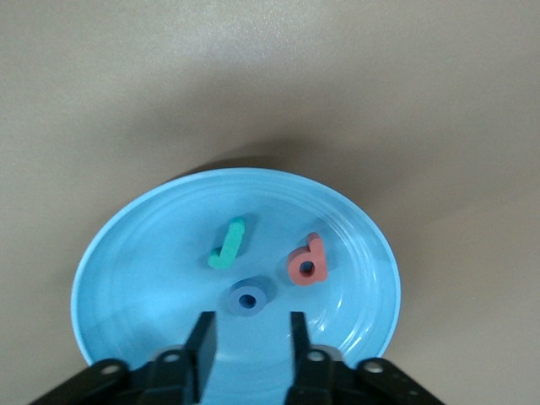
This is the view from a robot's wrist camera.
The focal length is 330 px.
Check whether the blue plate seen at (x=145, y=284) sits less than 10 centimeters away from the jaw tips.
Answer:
Yes
